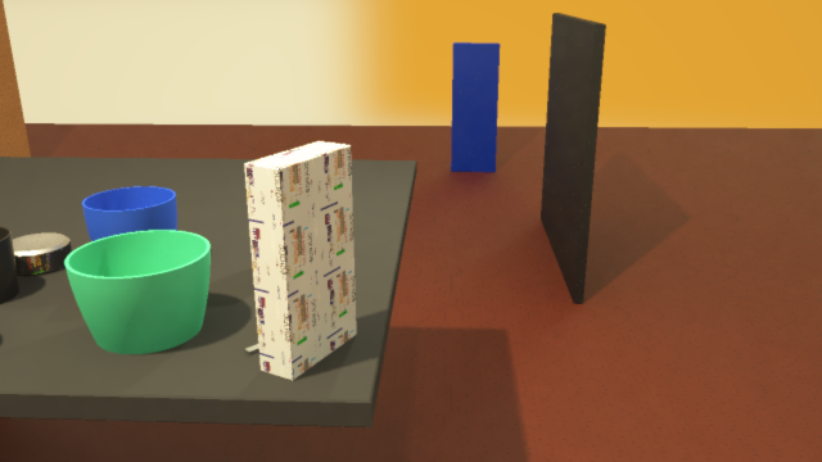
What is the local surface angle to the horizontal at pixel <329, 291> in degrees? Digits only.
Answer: 90
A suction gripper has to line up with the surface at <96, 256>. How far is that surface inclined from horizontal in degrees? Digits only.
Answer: 84
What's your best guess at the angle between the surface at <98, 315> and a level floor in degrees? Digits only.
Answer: 79
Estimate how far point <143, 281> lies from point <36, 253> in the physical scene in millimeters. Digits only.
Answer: 329
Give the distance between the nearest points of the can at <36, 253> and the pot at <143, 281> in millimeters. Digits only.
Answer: 186
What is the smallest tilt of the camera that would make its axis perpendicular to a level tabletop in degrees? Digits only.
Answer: 71
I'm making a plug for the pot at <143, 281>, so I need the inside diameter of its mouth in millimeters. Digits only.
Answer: 141
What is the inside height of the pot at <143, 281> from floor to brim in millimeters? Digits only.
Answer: 88
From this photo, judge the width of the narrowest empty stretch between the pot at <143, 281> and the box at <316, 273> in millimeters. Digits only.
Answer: 96
